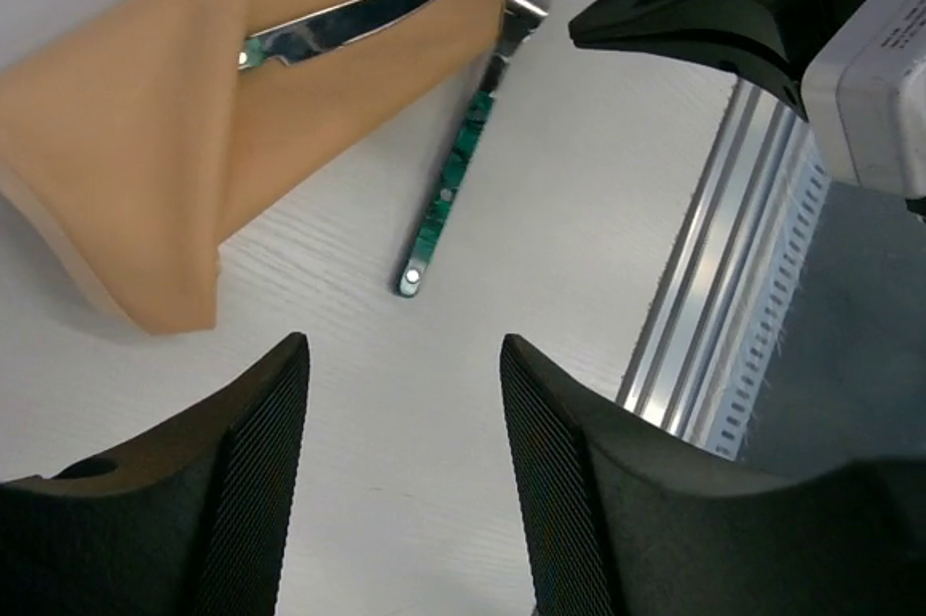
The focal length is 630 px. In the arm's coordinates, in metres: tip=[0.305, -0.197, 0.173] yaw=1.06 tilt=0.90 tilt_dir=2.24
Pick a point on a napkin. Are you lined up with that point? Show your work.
Napkin: pixel (130, 138)
Where the gripper would land if lowered vertically: (256, 290)
Offset right in the image ≈ -0.053 m
Offset up in the image ≈ 0.064 m
Image right, in the arm's axes = (cos(yaw), sin(yaw)) = (cos(1.06), sin(1.06)) = (0.489, 0.872)
Image up, in the arm's axes = (-sin(yaw), cos(yaw)) = (-0.872, 0.489)
Move = offset right × image right + offset up × image up = -0.053 × (0.489, 0.872) + 0.064 × (-0.872, 0.489) = (-0.082, -0.015) m
Target = tip + move = (0.305, -0.197) + (-0.082, -0.015) = (0.223, -0.212) m
Length of the move = √((-0.082)² + (-0.015)²) = 0.083 m
Lined up (within 0.02 m)? 0.083 ≥ 0.02, so no
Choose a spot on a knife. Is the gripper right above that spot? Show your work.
Knife: pixel (345, 23)
Where the gripper would land if lowered vertically: (256, 290)
Offset right in the image ≈ 0.040 m
Offset up in the image ≈ 0.125 m
Image right, in the arm's axes = (cos(yaw), sin(yaw)) = (cos(1.06), sin(1.06)) = (0.489, 0.872)
Image up, in the arm's axes = (-sin(yaw), cos(yaw)) = (-0.872, 0.489)
Move = offset right × image right + offset up × image up = 0.040 × (0.489, 0.872) + 0.125 × (-0.872, 0.489) = (-0.089, 0.096) m
Target = tip + move = (0.305, -0.197) + (-0.089, 0.096) = (0.216, -0.101) m
Length of the move = √((-0.089)² + 0.096²) = 0.131 m
Lined up (within 0.02 m)? 0.131 ≥ 0.02, so no
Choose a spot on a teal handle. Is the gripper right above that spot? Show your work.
Teal handle: pixel (452, 173)
Where the gripper would land if lowered vertically: (256, 290)
Offset right in the image ≈ 0.102 m
Offset up in the image ≈ 0.058 m
Image right, in the arm's axes = (cos(yaw), sin(yaw)) = (cos(1.06), sin(1.06)) = (0.489, 0.872)
Image up, in the arm's axes = (-sin(yaw), cos(yaw)) = (-0.872, 0.489)
Move = offset right × image right + offset up × image up = 0.102 × (0.489, 0.872) + 0.058 × (-0.872, 0.489) = (-0.001, 0.117) m
Target = tip + move = (0.305, -0.197) + (-0.001, 0.117) = (0.304, -0.080) m
Length of the move = √((-0.001)² + 0.117²) = 0.117 m
Lined up (within 0.02 m)? 0.117 ≥ 0.02, so no
